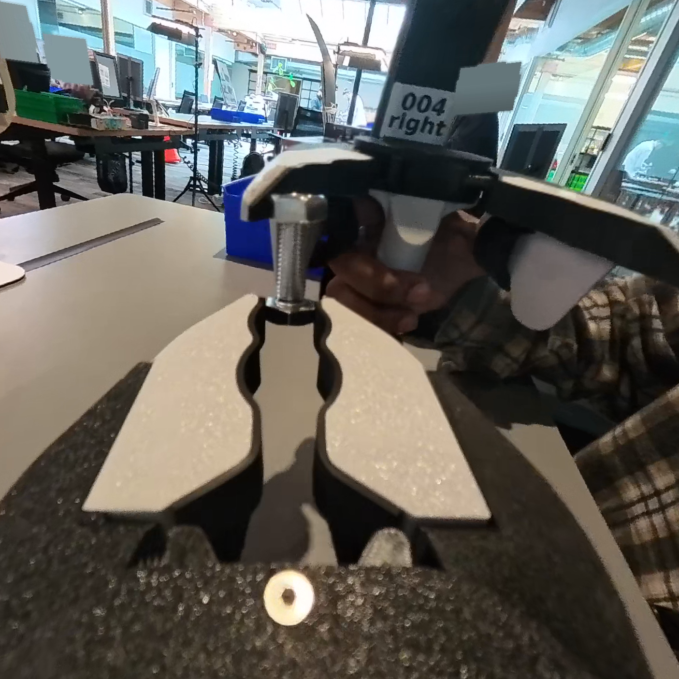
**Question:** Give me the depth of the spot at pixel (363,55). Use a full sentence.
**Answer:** The distance between the lens and the spot at pixel (363,55) is 247.0 cm.

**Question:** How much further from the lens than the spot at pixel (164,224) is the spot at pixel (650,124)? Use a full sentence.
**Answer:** The range offset of the spot at pixel (650,124) beyond the spot at pixel (164,224) is 283.1 cm.

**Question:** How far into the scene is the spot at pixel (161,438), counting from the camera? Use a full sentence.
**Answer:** From the viewpoint of this photo, the spot at pixel (161,438) is 7.2 cm away.

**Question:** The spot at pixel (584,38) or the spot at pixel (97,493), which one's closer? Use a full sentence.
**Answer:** From the camera's viewpoint, the closer of the spot at pixel (97,493) and the spot at pixel (584,38) is the spot at pixel (97,493).

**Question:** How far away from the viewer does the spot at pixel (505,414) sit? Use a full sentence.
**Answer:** Looking through the camera, the spot at pixel (505,414) is about 37.0 cm away.

